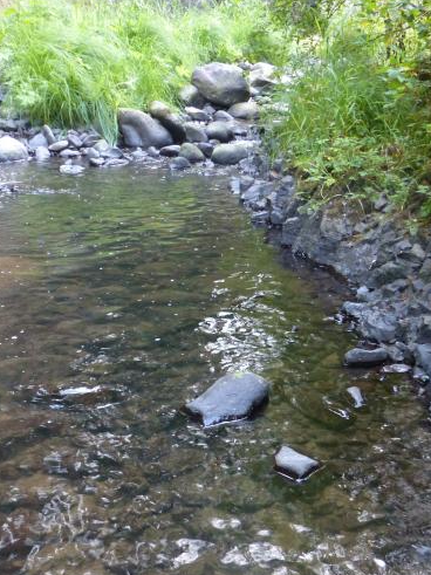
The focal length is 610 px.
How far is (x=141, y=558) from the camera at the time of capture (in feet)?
5.86

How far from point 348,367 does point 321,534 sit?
3.90 feet

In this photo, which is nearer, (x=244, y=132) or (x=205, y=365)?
(x=205, y=365)

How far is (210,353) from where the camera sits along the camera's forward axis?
3.07m

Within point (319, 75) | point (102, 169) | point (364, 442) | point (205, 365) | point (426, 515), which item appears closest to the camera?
point (426, 515)

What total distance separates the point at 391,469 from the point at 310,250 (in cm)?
253

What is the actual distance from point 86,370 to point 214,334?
717 mm

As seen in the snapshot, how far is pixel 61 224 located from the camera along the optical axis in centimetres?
541

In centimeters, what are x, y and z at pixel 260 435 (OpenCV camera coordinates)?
(18, 59, 241)

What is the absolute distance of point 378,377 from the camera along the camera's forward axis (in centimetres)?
285

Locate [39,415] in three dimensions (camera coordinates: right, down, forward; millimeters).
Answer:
(-716, 525, 2541)

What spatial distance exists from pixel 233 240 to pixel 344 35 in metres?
2.05

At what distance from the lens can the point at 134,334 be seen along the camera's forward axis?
330cm

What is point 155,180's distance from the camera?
720cm

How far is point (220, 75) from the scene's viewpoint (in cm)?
1014

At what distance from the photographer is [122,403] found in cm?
263

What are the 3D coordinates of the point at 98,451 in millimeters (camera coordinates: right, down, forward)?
(-436, 617, 2303)

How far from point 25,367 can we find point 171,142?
21.5 ft

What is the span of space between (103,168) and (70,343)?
5.09m

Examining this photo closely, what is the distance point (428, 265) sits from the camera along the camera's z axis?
10.6 feet

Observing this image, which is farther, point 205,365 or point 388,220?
point 388,220

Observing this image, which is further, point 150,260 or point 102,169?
point 102,169

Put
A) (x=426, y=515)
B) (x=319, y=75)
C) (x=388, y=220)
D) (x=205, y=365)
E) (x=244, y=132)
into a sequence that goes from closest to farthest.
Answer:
(x=426, y=515), (x=205, y=365), (x=388, y=220), (x=319, y=75), (x=244, y=132)
